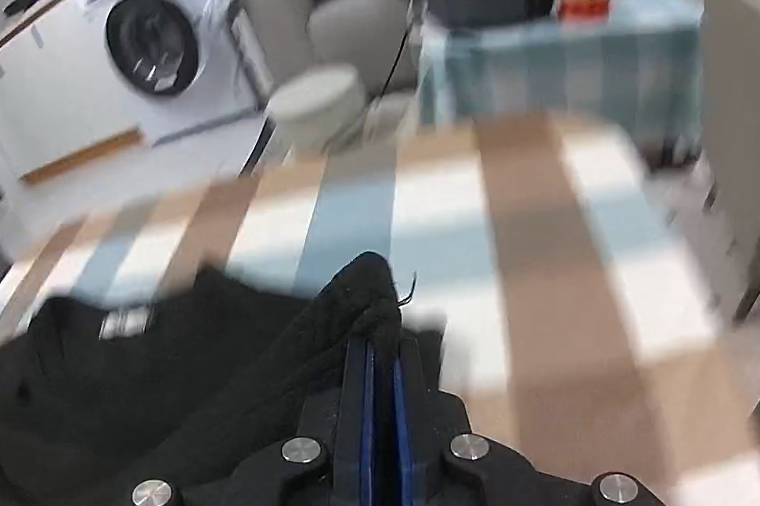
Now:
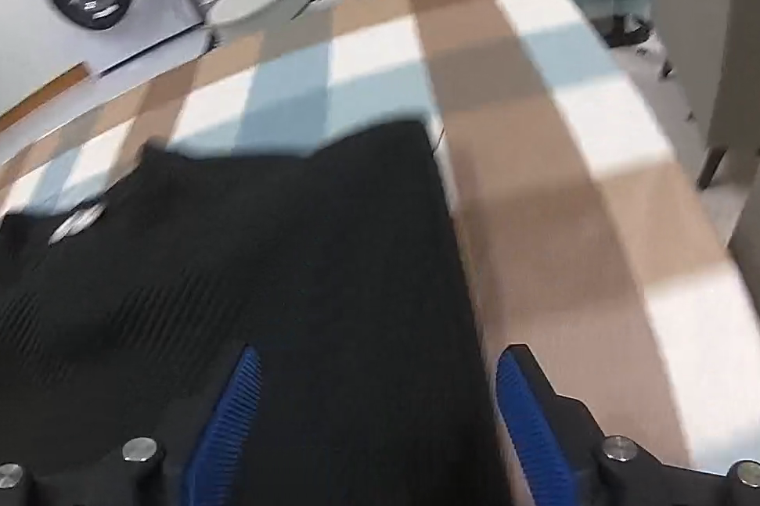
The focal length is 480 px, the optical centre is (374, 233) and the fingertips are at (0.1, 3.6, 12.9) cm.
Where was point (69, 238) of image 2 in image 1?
[118, 339]
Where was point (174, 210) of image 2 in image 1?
[227, 337]
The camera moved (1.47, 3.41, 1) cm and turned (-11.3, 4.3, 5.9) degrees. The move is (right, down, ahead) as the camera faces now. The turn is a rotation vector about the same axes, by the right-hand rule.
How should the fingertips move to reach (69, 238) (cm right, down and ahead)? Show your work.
Match in image 1: (118, 339)
Lens distortion: too large to triangulate
Estimated depth ≈ 28.4 cm
Right of the camera ≈ -21.1 cm
Down from the camera ≈ 0.3 cm
Offset = (right, down, depth) - fingertips = (-21.1, 0.3, 28.4) - (0.1, 3.6, 12.9) = (-21.2, -3.3, 15.5) cm
Is that point where the fingertips would close? no
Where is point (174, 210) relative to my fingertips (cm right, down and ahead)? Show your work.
Match in image 1: (227, 337)
Lens distortion: too large to triangulate
Estimated depth ≈ 26.3 cm
Right of the camera ≈ -11.6 cm
Down from the camera ≈ -1.4 cm
Offset = (right, down, depth) - fingertips = (-11.6, -1.4, 26.3) - (0.1, 3.6, 12.9) = (-11.7, -5.0, 13.4) cm
Is that point where the fingertips would close? no
